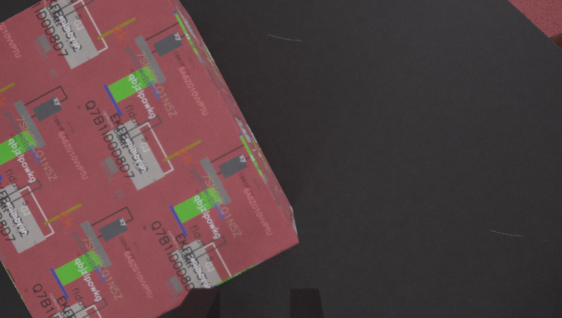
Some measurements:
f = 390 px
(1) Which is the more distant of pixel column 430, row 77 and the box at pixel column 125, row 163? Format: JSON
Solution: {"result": "pixel column 430, row 77"}
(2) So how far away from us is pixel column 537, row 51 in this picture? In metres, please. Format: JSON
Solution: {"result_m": 0.224}
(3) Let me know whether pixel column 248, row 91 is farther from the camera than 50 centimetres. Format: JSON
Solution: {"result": false}
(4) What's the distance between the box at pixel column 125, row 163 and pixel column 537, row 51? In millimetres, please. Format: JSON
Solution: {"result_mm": 228}
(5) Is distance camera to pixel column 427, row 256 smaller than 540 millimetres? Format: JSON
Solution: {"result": true}
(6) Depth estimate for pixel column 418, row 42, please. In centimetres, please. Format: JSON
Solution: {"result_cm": 22.4}
